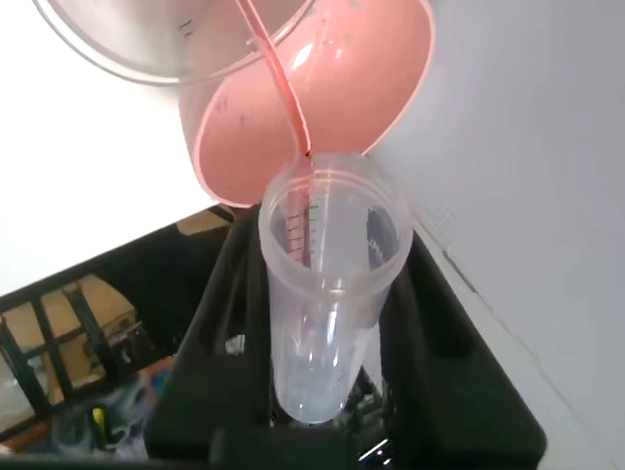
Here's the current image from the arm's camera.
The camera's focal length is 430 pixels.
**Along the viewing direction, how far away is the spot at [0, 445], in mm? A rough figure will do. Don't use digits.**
six hundred thirty-eight millimetres

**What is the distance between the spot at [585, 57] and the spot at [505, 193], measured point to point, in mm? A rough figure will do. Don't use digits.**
one hundred nine millimetres

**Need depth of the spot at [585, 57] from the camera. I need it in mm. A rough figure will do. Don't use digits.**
two hundred forty-three millimetres

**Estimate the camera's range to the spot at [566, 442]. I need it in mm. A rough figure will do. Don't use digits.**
three hundred eighty-four millimetres

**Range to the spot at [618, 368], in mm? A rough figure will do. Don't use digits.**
three hundred ten millimetres

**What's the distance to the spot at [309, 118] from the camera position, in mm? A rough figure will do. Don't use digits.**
three hundred six millimetres

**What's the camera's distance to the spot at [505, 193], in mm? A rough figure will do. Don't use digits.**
three hundred twenty-nine millimetres

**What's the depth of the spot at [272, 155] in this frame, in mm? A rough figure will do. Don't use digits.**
two hundred ninety-eight millimetres

